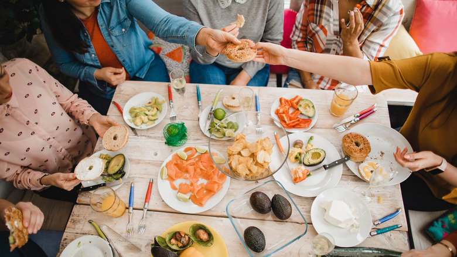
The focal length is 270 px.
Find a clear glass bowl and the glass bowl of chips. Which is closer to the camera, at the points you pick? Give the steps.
Clear glass bowl: pixel (250, 138), depth ≈ 102.5 cm
Glass bowl of chips: pixel (249, 146), depth ≈ 90.3 cm
Compare the depths: 90.3 < 102.5
Answer: glass bowl of chips
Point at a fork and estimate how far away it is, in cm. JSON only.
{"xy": [145, 210], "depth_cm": 91.2}
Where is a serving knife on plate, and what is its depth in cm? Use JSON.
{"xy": [106, 184], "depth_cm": 95.8}
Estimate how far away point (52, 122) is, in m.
1.121
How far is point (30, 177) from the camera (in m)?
1.025
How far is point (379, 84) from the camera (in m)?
0.993
